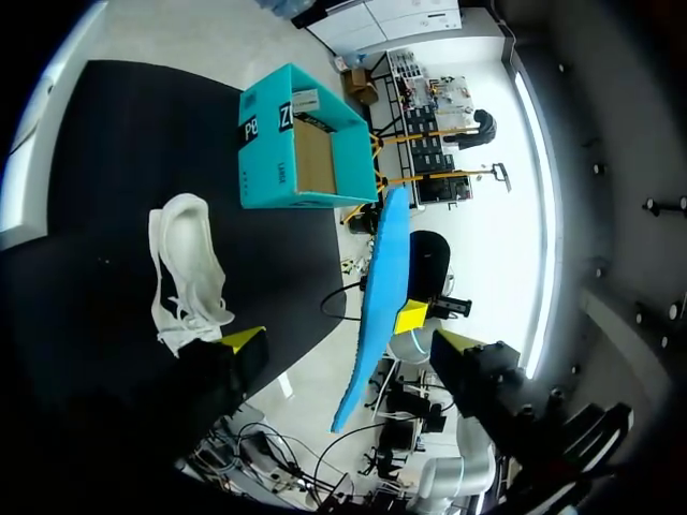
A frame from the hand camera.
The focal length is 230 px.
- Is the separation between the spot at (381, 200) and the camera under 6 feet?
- No.
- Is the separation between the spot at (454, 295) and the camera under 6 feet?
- No.
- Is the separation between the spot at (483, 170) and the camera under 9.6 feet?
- Yes.
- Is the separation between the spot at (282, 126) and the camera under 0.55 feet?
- No.
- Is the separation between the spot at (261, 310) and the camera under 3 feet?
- Yes.
